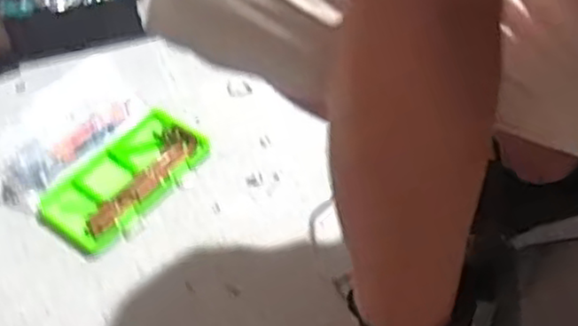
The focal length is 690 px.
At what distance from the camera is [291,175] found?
2.626 ft

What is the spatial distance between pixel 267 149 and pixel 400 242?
453 mm

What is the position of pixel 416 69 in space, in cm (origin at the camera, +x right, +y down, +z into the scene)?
(6.6, -4.8, 35.7)

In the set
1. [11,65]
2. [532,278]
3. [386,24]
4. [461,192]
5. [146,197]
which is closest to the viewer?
[386,24]

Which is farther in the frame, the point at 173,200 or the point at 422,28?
the point at 173,200

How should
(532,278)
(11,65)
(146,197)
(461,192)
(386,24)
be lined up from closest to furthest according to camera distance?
(386,24) → (461,192) → (532,278) → (146,197) → (11,65)

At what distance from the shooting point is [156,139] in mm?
838

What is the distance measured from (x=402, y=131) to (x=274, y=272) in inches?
14.99

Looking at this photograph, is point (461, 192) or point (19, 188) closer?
point (461, 192)

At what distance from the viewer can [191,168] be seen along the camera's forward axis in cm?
80.2

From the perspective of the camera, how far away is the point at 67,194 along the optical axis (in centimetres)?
78.6

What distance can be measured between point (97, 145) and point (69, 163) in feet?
0.13

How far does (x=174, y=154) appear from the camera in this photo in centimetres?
81.8

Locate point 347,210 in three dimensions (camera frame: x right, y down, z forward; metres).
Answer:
(0.033, 0.026, 0.381)

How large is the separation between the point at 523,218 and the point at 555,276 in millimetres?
86

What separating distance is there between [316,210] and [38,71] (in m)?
0.44

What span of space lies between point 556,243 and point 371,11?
446 millimetres

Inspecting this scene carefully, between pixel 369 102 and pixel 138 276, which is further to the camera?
pixel 138 276

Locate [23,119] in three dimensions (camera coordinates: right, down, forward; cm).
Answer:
(-32.3, -5.3, 84.8)

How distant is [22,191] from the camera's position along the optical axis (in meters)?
0.79

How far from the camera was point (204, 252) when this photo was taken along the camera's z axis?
73.4 cm

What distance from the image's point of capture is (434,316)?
1.259 ft

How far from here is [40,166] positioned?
0.83 m
